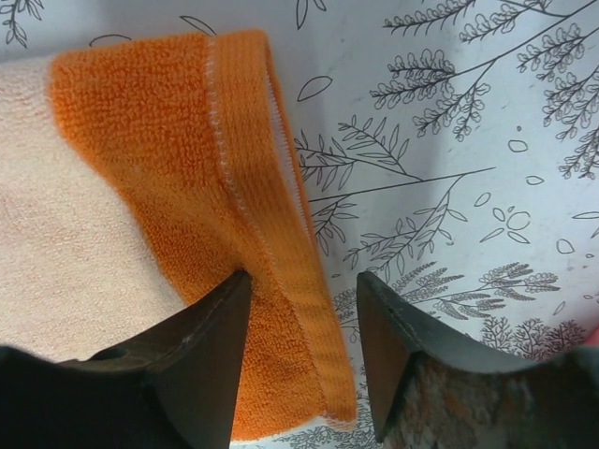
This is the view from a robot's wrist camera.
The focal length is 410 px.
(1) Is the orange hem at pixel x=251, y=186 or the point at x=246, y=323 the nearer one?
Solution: It looks like the orange hem at pixel x=251, y=186 is nearer.
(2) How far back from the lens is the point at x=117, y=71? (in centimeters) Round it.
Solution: Somewhere near 10 centimeters.
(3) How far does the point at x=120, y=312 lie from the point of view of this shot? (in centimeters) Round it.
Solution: 15 centimeters.
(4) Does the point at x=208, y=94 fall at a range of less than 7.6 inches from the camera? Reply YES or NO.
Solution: YES.
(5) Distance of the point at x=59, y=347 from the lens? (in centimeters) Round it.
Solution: Roughly 16 centimeters.
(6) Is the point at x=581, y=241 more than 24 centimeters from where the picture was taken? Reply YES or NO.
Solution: NO.
